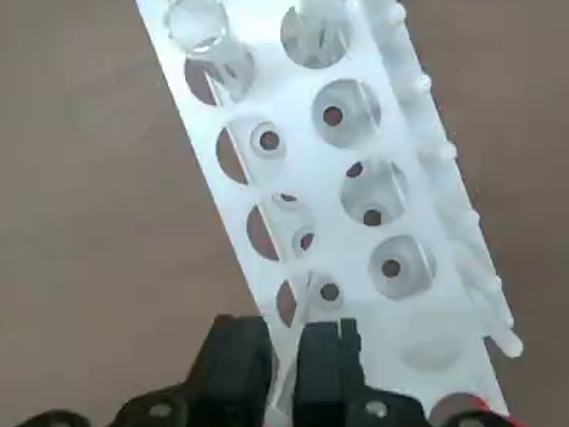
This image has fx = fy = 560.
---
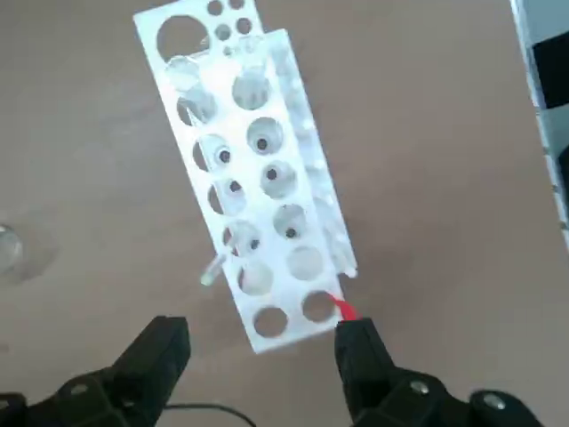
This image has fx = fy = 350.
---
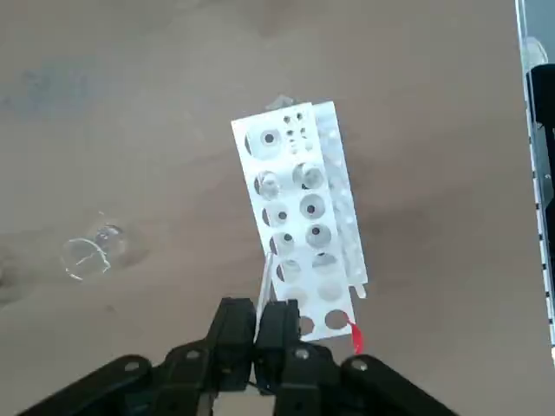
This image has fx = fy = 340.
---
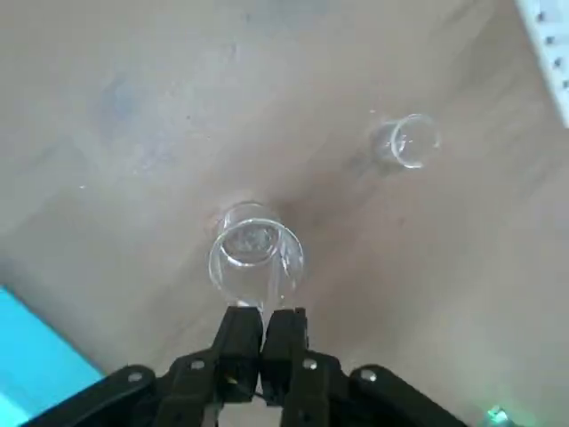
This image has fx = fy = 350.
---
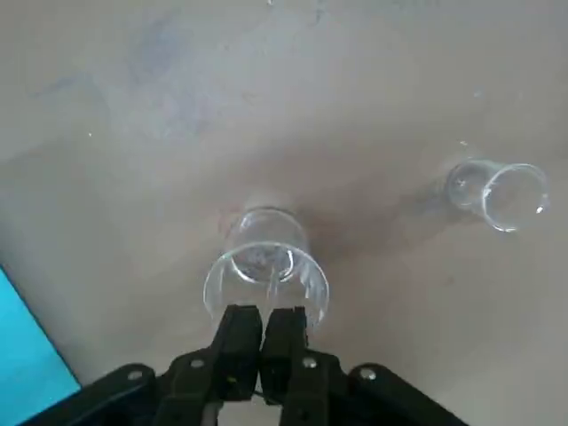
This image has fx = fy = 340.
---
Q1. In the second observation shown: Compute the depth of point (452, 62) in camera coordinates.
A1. about 31.1 cm

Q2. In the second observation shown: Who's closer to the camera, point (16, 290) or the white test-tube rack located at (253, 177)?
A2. the white test-tube rack located at (253, 177)

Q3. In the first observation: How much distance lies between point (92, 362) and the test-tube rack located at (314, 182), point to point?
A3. about 18.5 cm

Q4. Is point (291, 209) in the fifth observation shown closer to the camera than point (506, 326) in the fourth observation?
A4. yes

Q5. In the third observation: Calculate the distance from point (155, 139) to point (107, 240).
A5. about 14.3 cm

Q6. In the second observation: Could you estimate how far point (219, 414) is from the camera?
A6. about 34.2 cm

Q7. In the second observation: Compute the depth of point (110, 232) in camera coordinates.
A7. about 30.7 cm

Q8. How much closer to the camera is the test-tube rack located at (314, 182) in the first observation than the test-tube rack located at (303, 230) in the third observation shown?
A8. 11.7 cm

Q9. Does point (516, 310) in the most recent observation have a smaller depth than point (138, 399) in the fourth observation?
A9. no

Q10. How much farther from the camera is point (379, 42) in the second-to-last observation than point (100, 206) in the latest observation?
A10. 7.0 cm

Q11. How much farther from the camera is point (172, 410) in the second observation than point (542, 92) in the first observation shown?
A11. 6.4 cm

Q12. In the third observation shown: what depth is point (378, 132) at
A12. about 37.6 cm

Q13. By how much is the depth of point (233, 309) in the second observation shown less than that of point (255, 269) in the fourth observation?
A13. 5.7 cm

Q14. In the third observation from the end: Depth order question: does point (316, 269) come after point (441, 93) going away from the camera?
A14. no

